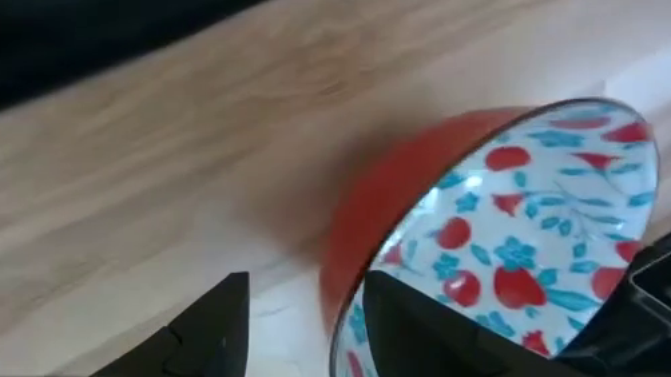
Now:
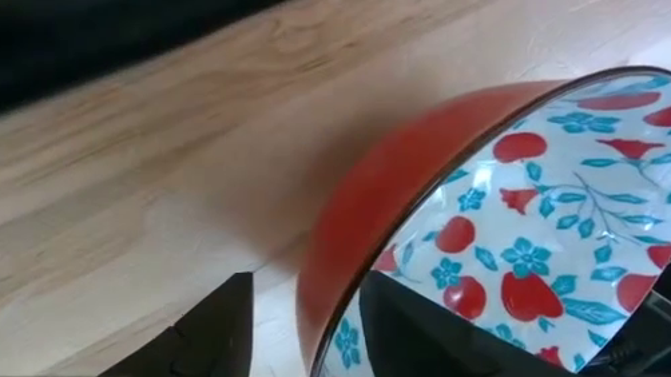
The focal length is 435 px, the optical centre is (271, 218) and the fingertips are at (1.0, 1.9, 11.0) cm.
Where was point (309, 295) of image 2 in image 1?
[329, 279]
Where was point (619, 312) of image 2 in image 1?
[594, 300]
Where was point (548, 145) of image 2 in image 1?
[531, 156]
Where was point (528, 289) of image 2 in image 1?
[517, 281]
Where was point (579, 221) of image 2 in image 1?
[559, 222]
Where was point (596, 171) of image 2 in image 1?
[571, 179]
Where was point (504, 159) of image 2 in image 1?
[494, 168]
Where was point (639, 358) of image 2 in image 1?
[626, 348]
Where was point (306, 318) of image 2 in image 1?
[326, 300]
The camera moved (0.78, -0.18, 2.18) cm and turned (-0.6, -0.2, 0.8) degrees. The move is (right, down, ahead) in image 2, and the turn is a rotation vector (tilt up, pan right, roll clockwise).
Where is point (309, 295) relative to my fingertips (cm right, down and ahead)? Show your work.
Match in image 1: (329, 279)
Lens distortion: small
With the camera's turn undone = (329, 279) rotated by (0.6, 0.2, -0.8) degrees = (331, 274)
Shift in x = 331 − 309 = 22 px
Pixels from centre = 331 − 271 = 60 px
Depth = (focal length × move right − pixels from centre × move ahead) ÷ shift = (435 × 0.78 − 60 × 2.18) ÷ 22 = (339.3 − 130.8) ÷ 22 = 208.5 ÷ 22 = 9.5 cm
Right of the camera = (x − centre x) × depth ÷ focal length = (309 − 271) × 9.5 ÷ 435 = 0.8 cm
Down from the camera = (y − centre y) × depth ÷ focal length = (295 − 218) × 9.5 ÷ 435 = 1.7 cm
Offset = (right, down, depth) − fingertips = (0.8, 1.7, 9.5) − (1.0, 1.9, 11.0) = (-0.2, -0.2, -1.5) cm
If I closed now, would that point be between the fingertips? yes
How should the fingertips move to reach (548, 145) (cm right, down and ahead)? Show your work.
Match in image 1: (531, 156)
Lens distortion: small, but there's too little parallax to triangulate reliably
Estimated depth ≈ 11.5 cm
Right of the camera = (x − centre x) × depth ÷ focal length = (548 − 271) × 11.5 ÷ 435 = 7.3 cm
Down from the camera = (y − centre y) × depth ÷ focal length = (145 − 218) × 11.5 ÷ 435 = -1.9 cm
Offset = (right, down, depth) − fingertips = (7.3, -1.9, 11.5) − (1.0, 1.9, 11.0) = (6.3, -3.8, 0.5) cm
If I closed now, would that point be between the fingertips? no
